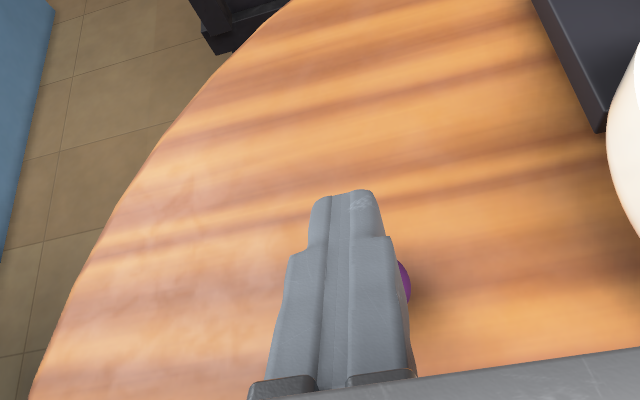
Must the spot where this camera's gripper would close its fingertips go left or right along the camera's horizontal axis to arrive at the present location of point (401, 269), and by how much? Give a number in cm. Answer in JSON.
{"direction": "right", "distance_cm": 3.7}

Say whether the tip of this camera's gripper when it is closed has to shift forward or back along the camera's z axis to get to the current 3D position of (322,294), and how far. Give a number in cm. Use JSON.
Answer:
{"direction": "back", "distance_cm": 4.7}

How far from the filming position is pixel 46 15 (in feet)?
6.032

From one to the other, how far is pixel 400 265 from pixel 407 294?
0.017m

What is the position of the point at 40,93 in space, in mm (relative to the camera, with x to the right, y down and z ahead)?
(-1001, -382, 1695)

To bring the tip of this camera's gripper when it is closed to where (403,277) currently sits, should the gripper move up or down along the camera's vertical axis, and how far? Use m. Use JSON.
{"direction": "down", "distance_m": 0.037}

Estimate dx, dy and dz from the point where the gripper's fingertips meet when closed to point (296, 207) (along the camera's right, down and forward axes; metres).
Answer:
(-0.026, -0.001, 0.184)

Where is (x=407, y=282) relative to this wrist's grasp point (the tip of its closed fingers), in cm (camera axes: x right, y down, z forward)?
(4.0, 4.1, 11.3)

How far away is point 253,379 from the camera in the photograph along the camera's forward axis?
0.959 feet

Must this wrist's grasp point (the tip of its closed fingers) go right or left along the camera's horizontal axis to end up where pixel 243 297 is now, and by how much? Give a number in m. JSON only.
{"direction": "left", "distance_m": 0.061}

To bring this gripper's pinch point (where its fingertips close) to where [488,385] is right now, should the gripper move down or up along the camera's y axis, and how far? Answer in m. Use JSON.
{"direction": "down", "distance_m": 0.018}

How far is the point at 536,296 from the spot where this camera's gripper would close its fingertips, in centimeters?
17.1

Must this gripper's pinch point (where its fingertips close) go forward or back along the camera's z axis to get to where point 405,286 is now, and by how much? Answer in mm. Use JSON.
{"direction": "forward", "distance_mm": 111}

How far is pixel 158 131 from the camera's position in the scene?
1462 mm

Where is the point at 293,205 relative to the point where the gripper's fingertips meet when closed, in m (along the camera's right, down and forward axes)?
(-0.029, -0.002, 0.185)

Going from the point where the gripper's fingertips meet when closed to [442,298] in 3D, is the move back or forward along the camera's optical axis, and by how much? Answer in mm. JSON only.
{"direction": "forward", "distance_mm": 130}

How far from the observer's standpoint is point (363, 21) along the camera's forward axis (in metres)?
0.400

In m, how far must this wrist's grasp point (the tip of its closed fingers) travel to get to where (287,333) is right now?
0.061
